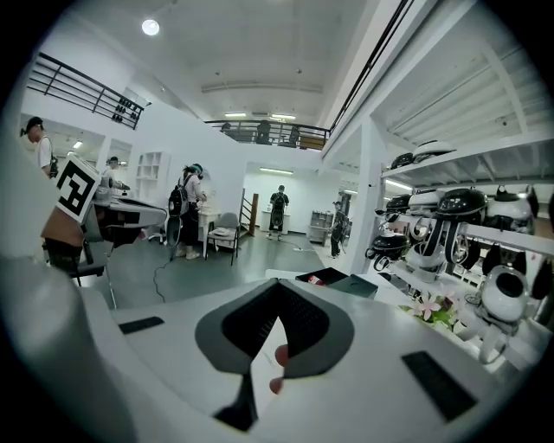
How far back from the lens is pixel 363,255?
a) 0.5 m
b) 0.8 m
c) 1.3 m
c
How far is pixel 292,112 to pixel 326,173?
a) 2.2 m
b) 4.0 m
b
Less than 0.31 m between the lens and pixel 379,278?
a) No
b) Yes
a
